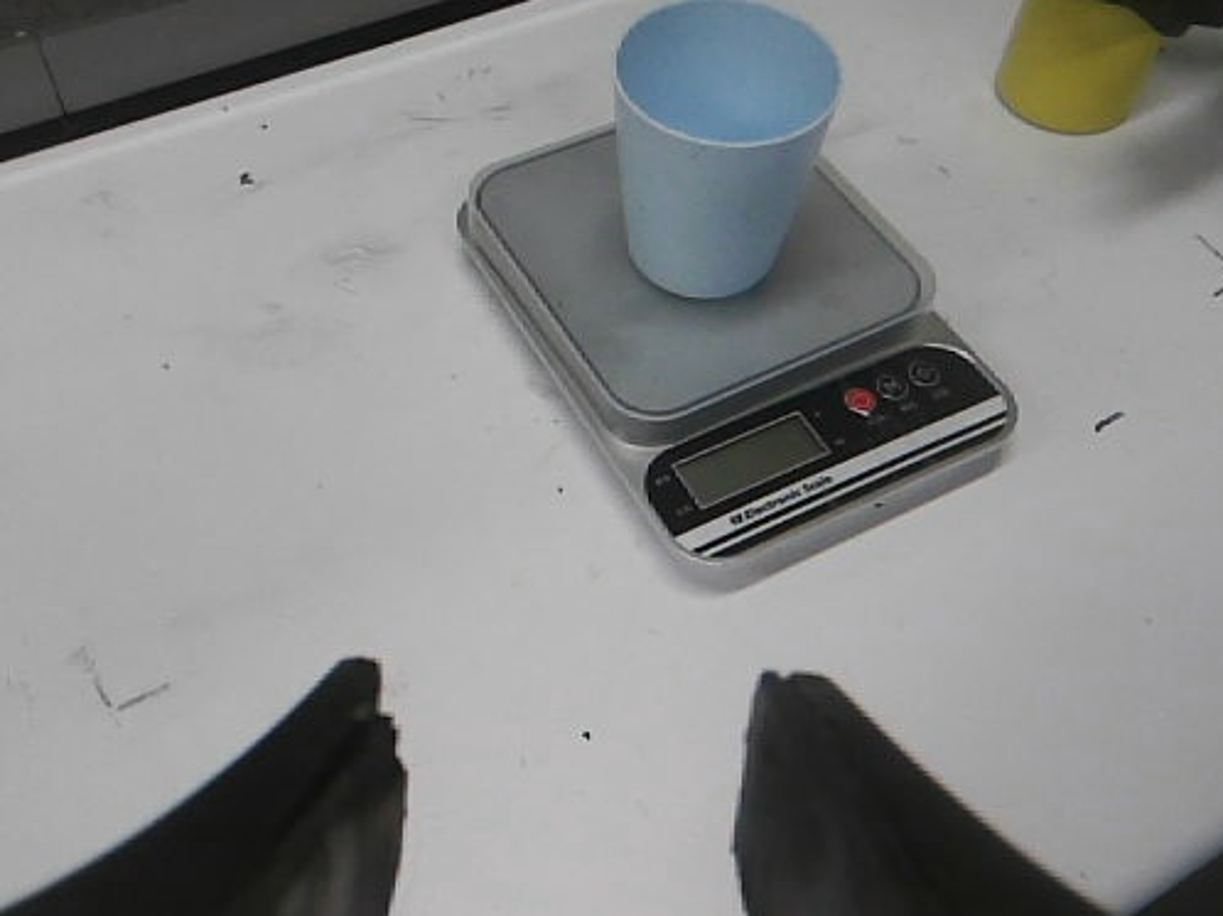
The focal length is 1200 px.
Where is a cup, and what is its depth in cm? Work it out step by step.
Location: (728, 84)
Edge pixels: (617, 148), (819, 148)
Span in the image = 819 - 617 = 202 px
Real span ~ 6.7 cm
Depth = focal length * real span / span in the image = 1200 * 6.7 / 202 = 39.8 cm
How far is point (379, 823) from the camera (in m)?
0.11
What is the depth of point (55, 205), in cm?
52.3
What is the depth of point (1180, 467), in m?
0.45
